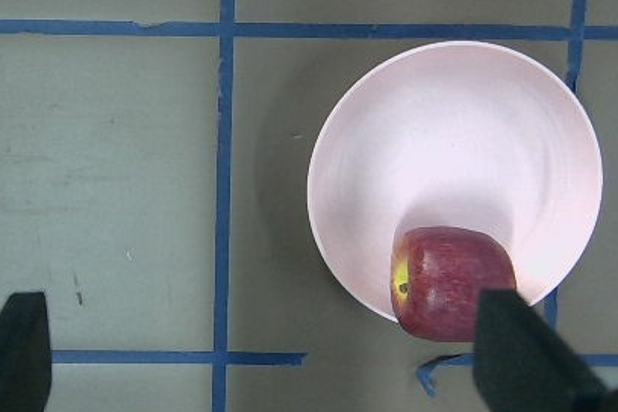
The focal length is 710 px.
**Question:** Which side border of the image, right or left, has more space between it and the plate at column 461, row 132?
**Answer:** left

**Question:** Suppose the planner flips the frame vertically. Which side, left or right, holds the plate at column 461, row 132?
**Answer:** right

